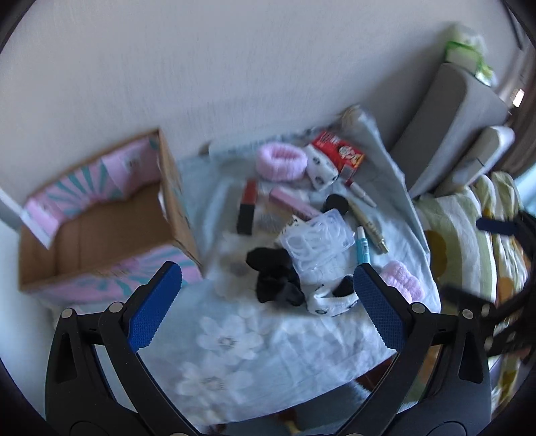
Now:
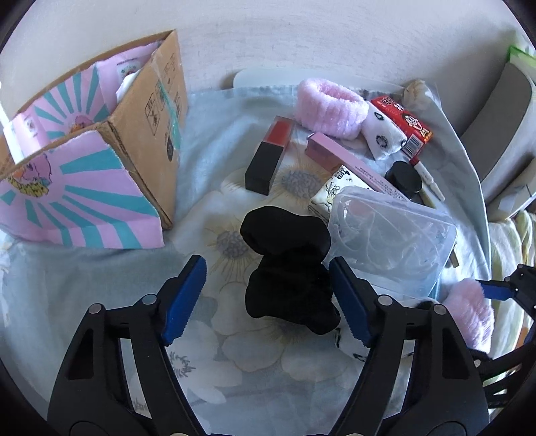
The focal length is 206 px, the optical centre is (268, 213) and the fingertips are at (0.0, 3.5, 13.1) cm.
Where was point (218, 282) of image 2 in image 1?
[237, 291]
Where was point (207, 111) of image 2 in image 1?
[196, 178]
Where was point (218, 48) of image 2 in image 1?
[192, 129]
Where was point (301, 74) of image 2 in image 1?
[257, 135]
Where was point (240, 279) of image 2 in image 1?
[247, 286]
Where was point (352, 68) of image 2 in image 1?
[295, 116]
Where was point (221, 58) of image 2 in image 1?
[195, 135]
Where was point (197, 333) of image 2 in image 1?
[232, 321]
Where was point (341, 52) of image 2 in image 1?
[284, 108]
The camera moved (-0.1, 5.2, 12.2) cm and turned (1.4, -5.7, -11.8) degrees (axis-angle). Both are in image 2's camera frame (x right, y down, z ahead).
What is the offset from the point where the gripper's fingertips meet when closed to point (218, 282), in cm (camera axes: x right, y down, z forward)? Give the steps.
In image 1: (237, 291)
Lens distortion: too large to triangulate
Estimated depth ≈ 14.1 cm
Right of the camera ≈ -3.6 cm
Down from the camera ≈ 5.0 cm
Offset = (right, down, depth) - fingertips = (-3.6, 5.0, 14.1) - (0.0, 3.5, 13.1) = (-3.6, 1.5, 1.0) cm
Between the fingers? maybe
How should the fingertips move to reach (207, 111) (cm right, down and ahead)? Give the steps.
In image 1: (196, 178)
Lens distortion: too large to triangulate
Estimated depth ≈ 22.8 cm
Right of the camera ≈ -7.6 cm
Down from the camera ≈ -12.8 cm
Offset = (right, down, depth) - fingertips = (-7.6, -12.8, 22.8) - (0.0, 3.5, 13.1) = (-7.6, -16.3, 9.7) cm
Between the fingers? no
